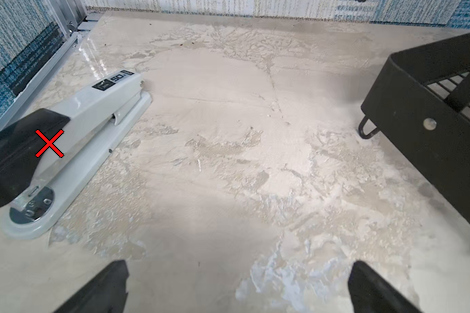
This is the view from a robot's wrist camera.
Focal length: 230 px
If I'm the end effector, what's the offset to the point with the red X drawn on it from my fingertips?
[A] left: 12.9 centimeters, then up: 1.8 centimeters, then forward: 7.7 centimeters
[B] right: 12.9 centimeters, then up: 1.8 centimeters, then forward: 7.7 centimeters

[A] left: 12.9 centimeters, then up: 1.8 centimeters, then forward: 7.7 centimeters

